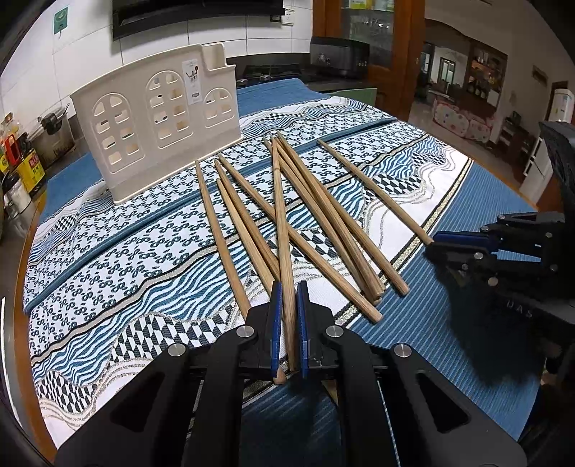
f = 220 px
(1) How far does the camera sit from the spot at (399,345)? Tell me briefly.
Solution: The spot at (399,345) lies at roughly 6.7 centimetres from the camera.
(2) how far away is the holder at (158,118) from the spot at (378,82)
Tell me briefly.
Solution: Between the spot at (378,82) and the holder at (158,118), the distance is 126.8 centimetres.
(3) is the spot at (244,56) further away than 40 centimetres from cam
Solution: yes
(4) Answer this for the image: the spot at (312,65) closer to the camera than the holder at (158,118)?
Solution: no
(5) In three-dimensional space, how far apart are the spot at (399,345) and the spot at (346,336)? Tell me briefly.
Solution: distance from the spot at (399,345) to the spot at (346,336) is roughly 2.1 centimetres
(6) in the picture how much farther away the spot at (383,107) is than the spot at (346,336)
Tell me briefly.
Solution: The difference in camera distance, the spot at (383,107) minus the spot at (346,336), is 100.1 centimetres.
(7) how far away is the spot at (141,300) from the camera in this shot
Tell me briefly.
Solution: The estimated depth of the spot at (141,300) from the camera is 12.8 centimetres.
